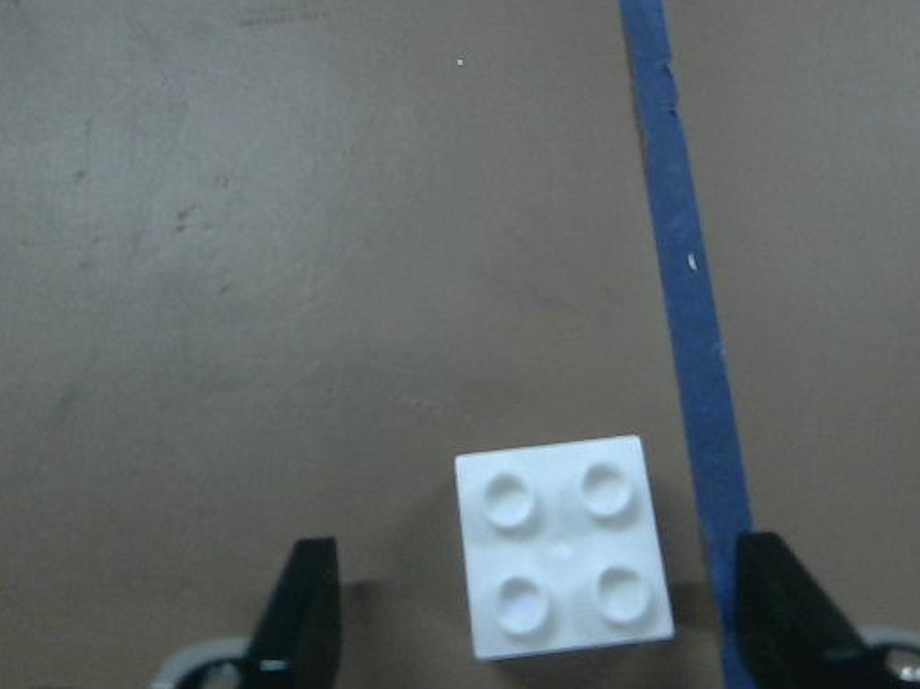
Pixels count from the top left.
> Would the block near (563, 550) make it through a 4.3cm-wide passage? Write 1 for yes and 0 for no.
1
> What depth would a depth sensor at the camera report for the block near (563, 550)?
Depth: 14cm.
